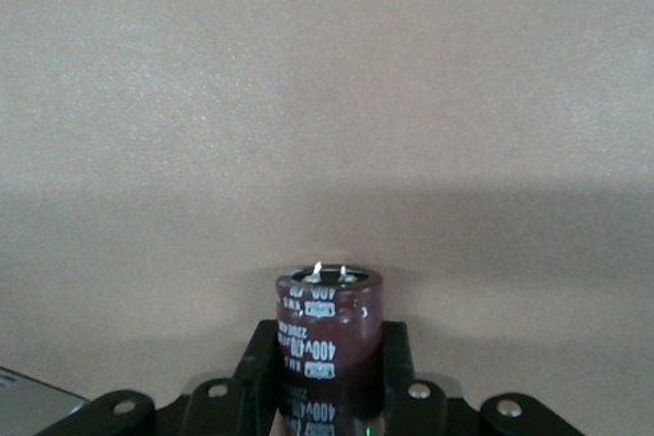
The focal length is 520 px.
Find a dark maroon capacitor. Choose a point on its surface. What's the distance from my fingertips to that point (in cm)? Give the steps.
Where the fingertips would meet: pixel (330, 369), depth ≈ 16.4 cm
Dark maroon capacitor: pixel (330, 305), depth ≈ 13.1 cm
Ahead = object depth - fingertip depth = 13.1 - 16.4 = -3.3 cm
Right of the fingertips ≈ 0.2 cm
Down from the fingertips ≈ -2.9 cm
Straight-line distance = √(ahead² + right² + down²) = √((-3.3)² + 0.2² + (-2.9)²) = 4.4 cm
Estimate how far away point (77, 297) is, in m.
0.168
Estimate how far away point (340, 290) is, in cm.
13.2
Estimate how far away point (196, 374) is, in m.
0.169
